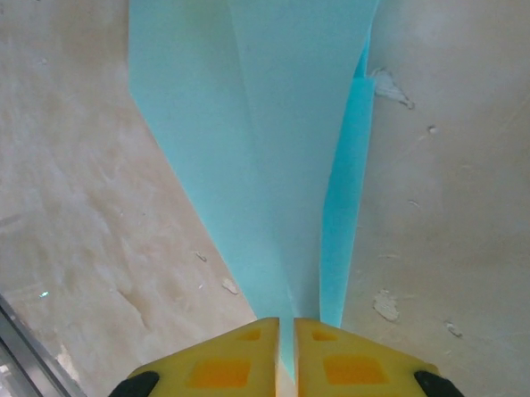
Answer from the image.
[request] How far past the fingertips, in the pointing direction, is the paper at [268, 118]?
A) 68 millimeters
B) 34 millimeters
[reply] B
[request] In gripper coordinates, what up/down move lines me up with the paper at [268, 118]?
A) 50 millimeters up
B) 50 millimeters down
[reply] A
